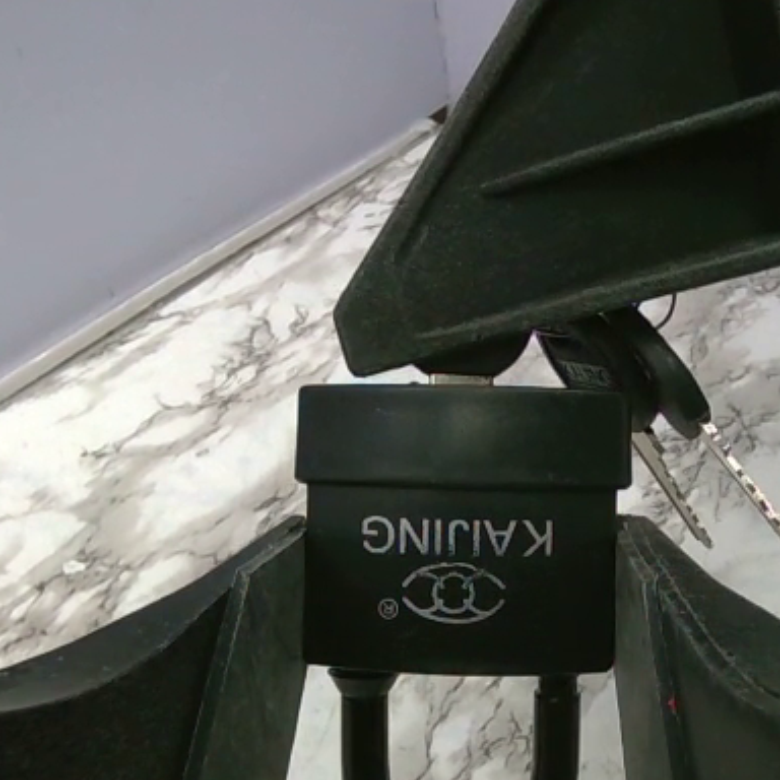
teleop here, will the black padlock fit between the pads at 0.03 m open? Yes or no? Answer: no
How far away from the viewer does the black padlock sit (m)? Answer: 0.126
